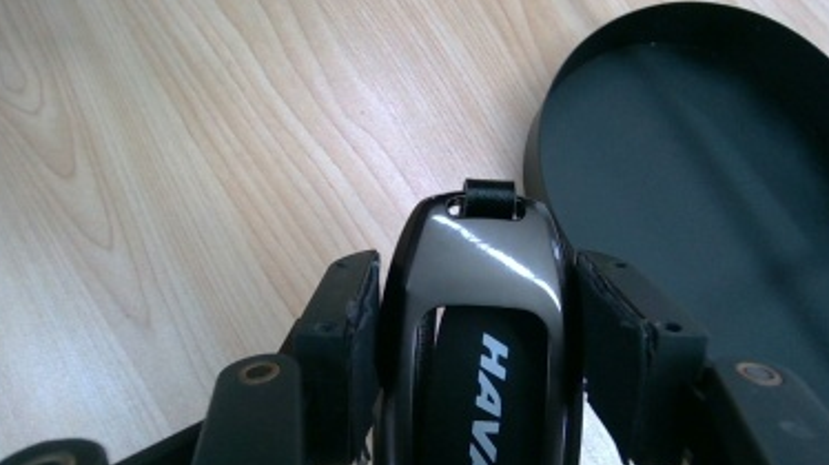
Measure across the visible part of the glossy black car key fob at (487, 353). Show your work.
Real size ≈ 3.5 cm
Edge pixels: (380, 353), (577, 353)
Size in the image = 577 - 380 = 197 px
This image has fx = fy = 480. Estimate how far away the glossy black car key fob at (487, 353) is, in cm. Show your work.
Depth = focal length · real size / size in the image = 480 · 3.5 / 197 = 8.5 cm
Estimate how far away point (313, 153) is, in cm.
22.7
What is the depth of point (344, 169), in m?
0.23
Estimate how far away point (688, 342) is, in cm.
6.7
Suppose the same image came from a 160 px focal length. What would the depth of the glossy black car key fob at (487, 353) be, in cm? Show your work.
Depth = focal length · real size / size in the image = 160 · 3.5 / 197 = 2.8 cm
